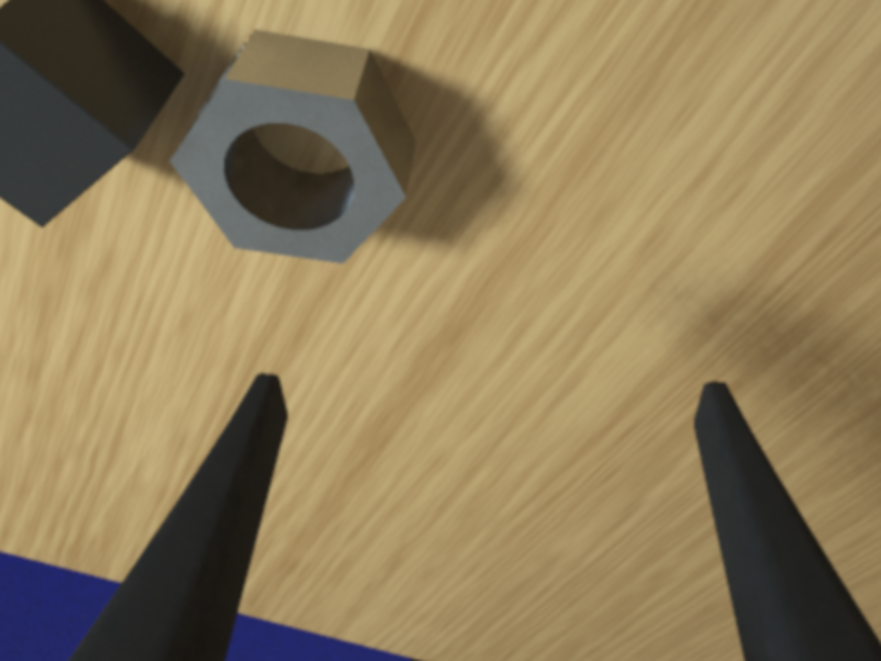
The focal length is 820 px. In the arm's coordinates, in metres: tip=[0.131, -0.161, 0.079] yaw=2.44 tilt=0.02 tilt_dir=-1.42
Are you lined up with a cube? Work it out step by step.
Cube: pixel (44, 96)
Where the gripper would land: (501, 155)
Gap right in the image ≈ -0.076 m
Gap up in the image ≈ 0.028 m
Image right, in the arm's axes = (cos(yaw), sin(yaw)) = (cos(2.44), sin(2.44)) = (-0.764, 0.645)
Image up, in the arm's axes = (-sin(yaw), cos(yaw)) = (-0.645, -0.764)
Move = gap right × image right + gap up × image up = -0.076 × (-0.764, 0.645) + 0.028 × (-0.645, -0.764) = (0.040, -0.070) m
Target = tip + move = (0.131, -0.161) + (0.040, -0.070) = (0.171, -0.231) m
Length of the move = √(0.040² + (-0.070)²) = 0.081 m
Lined up (within 0.02 m)? 0.081 ≥ 0.02, so no
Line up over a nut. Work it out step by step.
Nut: pixel (278, 190)
Where the gripper would land: (501, 155)
Gap right in the image ≈ -0.046 m
Gap up in the image ≈ -0.004 m
Image right, in the arm's axes = (cos(yaw), sin(yaw)) = (cos(2.44), sin(2.44)) = (-0.764, 0.645)
Image up, in the arm's axes = (-sin(yaw), cos(yaw)) = (-0.645, -0.764)
Move = gap right × image right + gap up × image up = -0.046 × (-0.764, 0.645) + (-0.004) × (-0.645, -0.764) = (0.038, -0.027) m
Target = tip + move = (0.131, -0.161) + (0.038, -0.027) = (0.169, -0.188) m
Length of the move = √(0.038² + (-0.027)²) = 0.047 m
Lined up already (within 0.02 m)? 0.047 ≥ 0.02, so no
